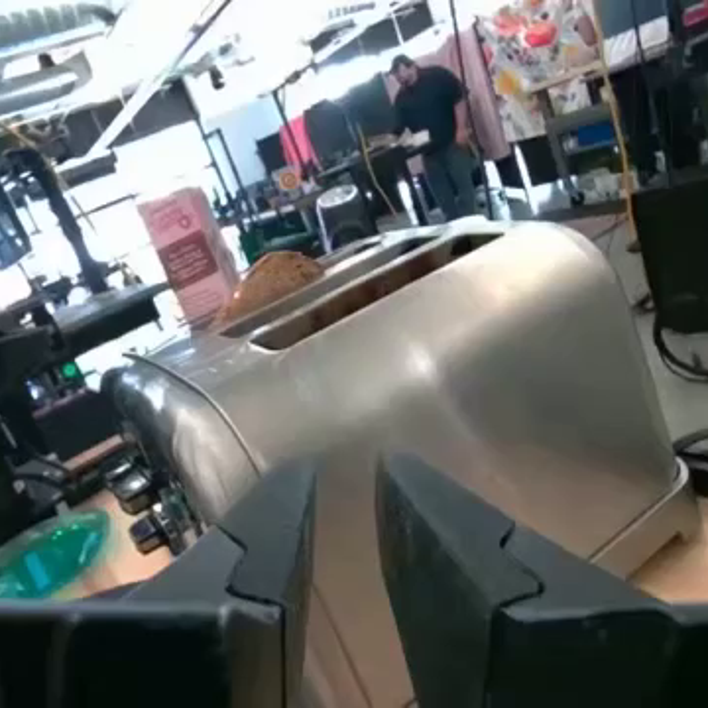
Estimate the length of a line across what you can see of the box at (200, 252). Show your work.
Physical span ≈ 5.7 cm
Edge pixels: (164, 268), (222, 244)
Span in the image = √((222 − 164)² + (268 − 244)²) = 63 px
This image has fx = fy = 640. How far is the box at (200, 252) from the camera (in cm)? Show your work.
Depth = focal length × physical span ÷ span in the image = 640 × 5.7 ÷ 63 = 57.9 cm
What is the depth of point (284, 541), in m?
0.071
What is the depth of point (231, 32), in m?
5.189
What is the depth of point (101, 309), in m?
1.238
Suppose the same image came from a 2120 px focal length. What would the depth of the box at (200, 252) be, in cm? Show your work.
Depth = focal length × physical span ÷ span in the image = 2120 × 5.7 ÷ 63 = 191.8 cm
